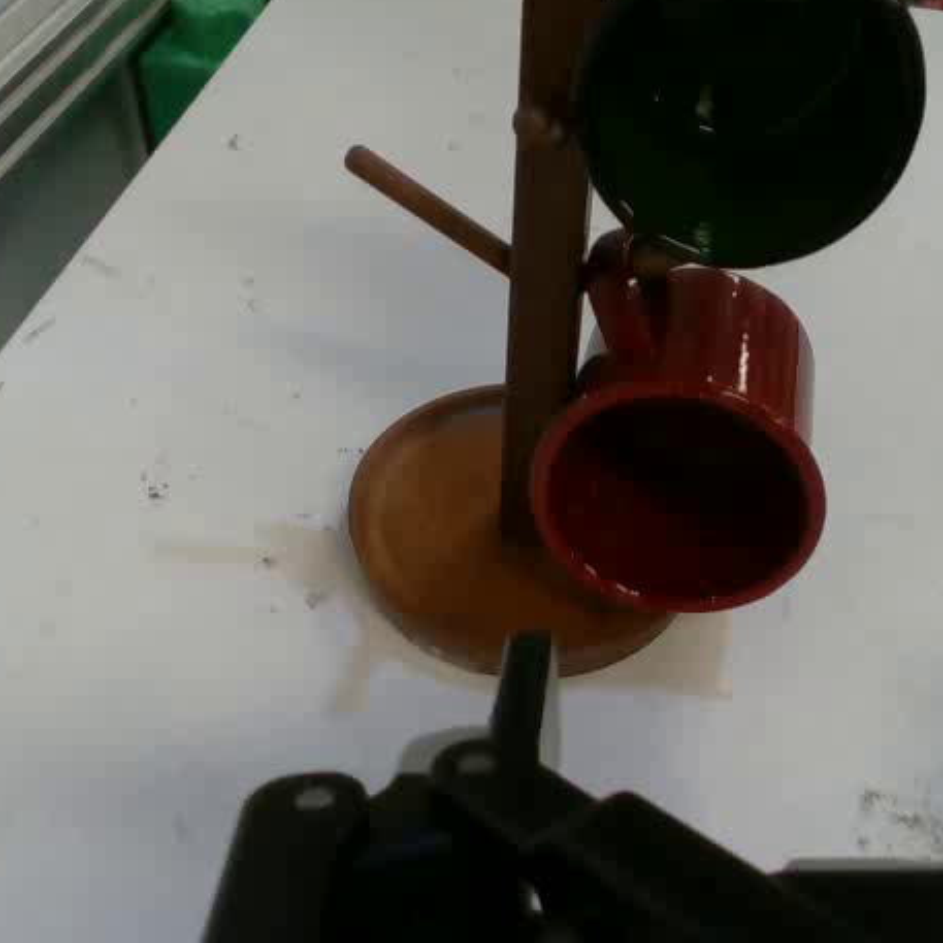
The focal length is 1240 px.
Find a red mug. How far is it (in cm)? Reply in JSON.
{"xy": [675, 477], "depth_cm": 49.1}
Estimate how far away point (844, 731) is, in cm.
46.1
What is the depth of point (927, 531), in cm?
53.7
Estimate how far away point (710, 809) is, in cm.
43.3
